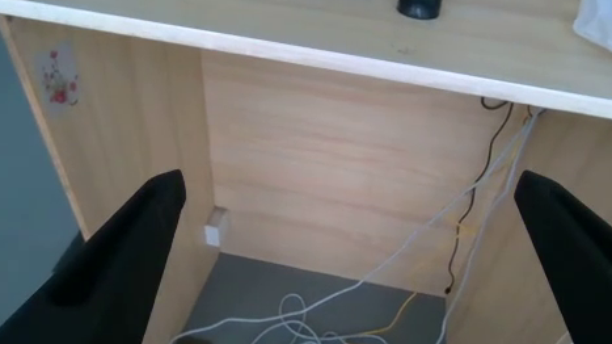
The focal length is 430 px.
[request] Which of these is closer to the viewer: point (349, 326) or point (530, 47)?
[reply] point (530, 47)
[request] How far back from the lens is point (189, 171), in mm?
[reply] 1036 millimetres
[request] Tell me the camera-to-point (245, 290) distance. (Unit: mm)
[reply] 1294 millimetres
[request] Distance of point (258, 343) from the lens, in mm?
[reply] 1178 millimetres
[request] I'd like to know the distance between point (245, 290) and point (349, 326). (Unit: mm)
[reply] 327 millimetres
